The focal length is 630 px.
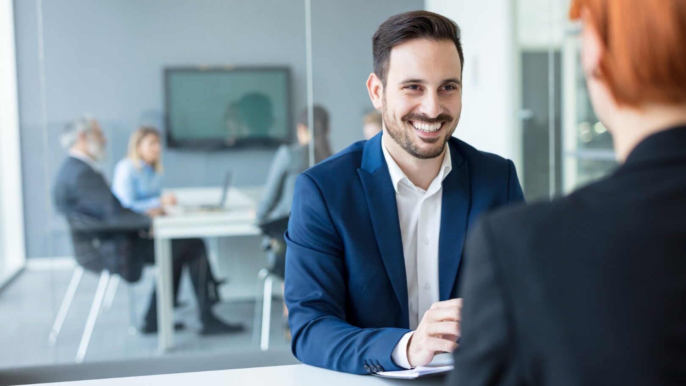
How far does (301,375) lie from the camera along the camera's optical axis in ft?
4.09

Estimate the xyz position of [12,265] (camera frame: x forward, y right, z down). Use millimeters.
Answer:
(3385, -1787, 389)

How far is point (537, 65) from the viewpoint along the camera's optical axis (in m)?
4.14

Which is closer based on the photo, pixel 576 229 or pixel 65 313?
pixel 576 229

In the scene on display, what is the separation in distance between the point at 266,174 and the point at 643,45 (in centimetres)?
305

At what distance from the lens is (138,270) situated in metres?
3.46

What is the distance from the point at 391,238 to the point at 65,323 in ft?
8.44

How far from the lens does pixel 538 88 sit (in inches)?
163

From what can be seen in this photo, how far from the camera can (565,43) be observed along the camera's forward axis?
412 centimetres

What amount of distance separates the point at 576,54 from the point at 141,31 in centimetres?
274

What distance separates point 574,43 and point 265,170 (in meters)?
2.21

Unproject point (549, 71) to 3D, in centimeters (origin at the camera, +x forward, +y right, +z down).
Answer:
(414, 137, -80)

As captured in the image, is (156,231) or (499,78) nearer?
(156,231)

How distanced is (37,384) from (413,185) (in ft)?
3.15

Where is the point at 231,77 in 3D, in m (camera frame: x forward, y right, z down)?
(3.46, -0.62, -0.64)

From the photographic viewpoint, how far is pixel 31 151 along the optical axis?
332 cm

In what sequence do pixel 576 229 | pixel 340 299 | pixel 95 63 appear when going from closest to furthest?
pixel 576 229
pixel 340 299
pixel 95 63

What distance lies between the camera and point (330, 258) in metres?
1.47

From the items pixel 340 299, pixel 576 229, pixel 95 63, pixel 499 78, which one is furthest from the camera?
pixel 499 78

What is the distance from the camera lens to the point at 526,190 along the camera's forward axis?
4.20m

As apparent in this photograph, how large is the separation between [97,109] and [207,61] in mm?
634

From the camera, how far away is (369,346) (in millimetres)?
1236

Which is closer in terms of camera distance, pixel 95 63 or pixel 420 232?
pixel 420 232
